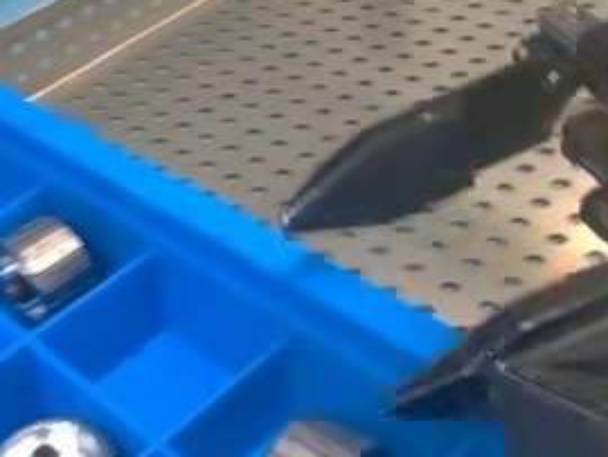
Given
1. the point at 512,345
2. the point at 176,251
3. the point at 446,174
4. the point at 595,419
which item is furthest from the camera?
the point at 176,251

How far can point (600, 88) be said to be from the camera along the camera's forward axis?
21.4 cm

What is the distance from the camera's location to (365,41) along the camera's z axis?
0.458m

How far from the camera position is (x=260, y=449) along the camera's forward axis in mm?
251

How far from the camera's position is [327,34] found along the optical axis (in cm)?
46.8

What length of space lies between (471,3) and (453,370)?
13.33 inches

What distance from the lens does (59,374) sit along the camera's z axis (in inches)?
9.41

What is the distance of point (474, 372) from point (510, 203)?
18.5 centimetres

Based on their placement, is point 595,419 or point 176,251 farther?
point 176,251

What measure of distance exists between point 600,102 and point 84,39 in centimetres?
29.8

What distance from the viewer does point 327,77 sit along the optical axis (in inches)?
17.09

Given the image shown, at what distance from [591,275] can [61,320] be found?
0.145 m

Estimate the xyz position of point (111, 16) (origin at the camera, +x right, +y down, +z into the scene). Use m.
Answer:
(-0.099, -0.109, 0.457)

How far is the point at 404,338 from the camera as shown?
22.2cm

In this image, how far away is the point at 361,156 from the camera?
22.4 cm

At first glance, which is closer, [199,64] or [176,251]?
[176,251]

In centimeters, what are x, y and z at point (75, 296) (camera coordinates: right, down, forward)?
(-7.7, 2.3, 29.0)

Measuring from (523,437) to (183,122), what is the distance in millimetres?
329

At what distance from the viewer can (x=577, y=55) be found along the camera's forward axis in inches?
8.44

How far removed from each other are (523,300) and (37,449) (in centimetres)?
13.0

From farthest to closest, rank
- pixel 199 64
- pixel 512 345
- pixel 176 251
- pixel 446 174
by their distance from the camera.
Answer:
pixel 199 64 > pixel 176 251 > pixel 446 174 > pixel 512 345

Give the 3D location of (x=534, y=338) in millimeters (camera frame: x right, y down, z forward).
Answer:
(43, 22, 177)

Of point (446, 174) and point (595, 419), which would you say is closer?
point (595, 419)
